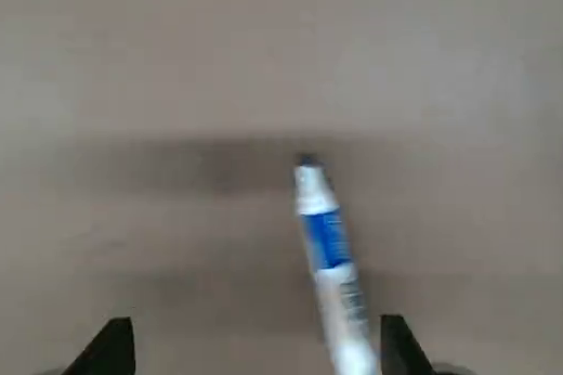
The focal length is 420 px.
Along the gripper's pointing direction, how far is the fingertip plane from the marker in centimeters?
5.8 centimetres

Does the marker appear on the left or right relative to the tool tip?
right

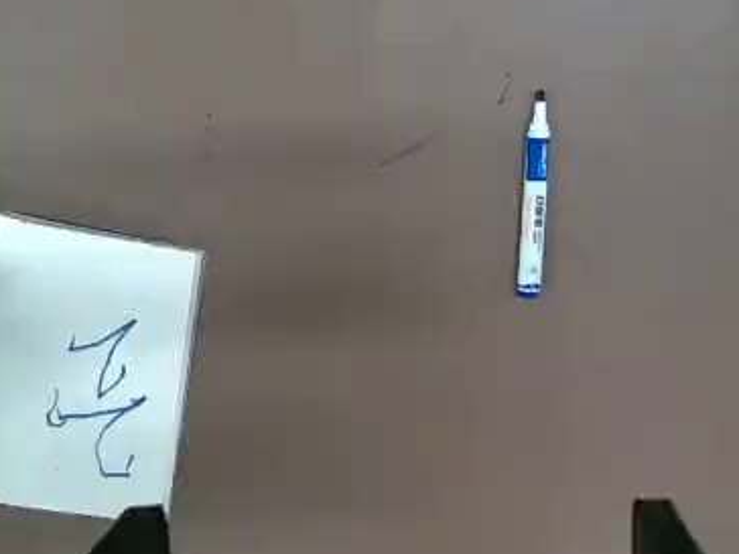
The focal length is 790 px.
Along the gripper's pointing direction, how far is the fingertip plane from the marker in centimeters?
36.3 centimetres

Does the marker appear on the left or right relative to the tool tip?
right

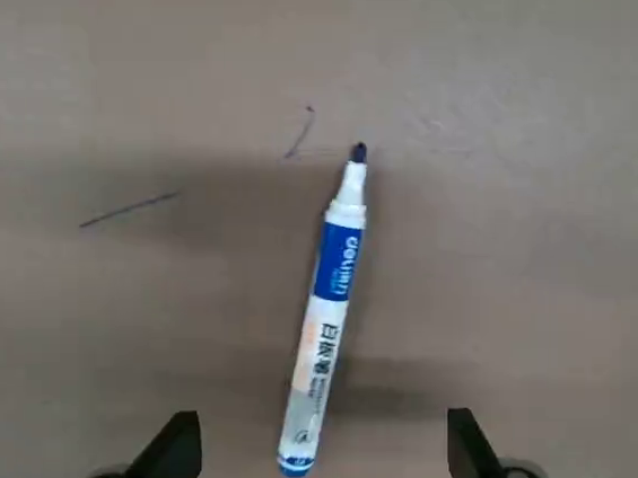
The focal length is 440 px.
Along the gripper's pointing direction, how far is the fingertip plane from the marker in centimeters?
1.3 centimetres

